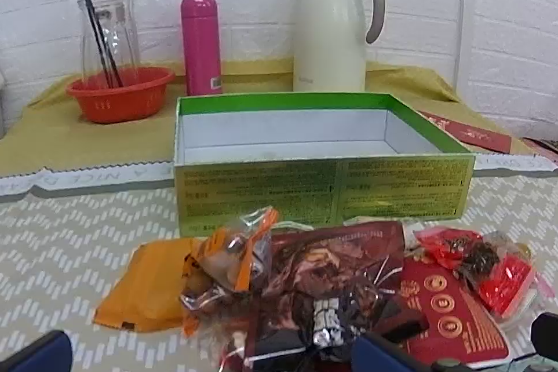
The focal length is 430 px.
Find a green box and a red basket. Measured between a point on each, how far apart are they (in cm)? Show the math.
Green box: pixel (233, 147), depth ≈ 55.6 cm
Red basket: pixel (139, 97), depth ≈ 66.0 cm
Offset in the image plane ≈ 17.8 cm
Depth offset = 66.0 - 55.6 = 10.4 cm
Distance = √(offset in the image plane² + depth offset²) = √(17.8² + 10.4²) = 20.6 cm
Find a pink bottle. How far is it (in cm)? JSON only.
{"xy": [197, 8], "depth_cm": 66.6}
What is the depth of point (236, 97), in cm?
52.9
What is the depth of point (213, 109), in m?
0.54
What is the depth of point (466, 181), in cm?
36.8
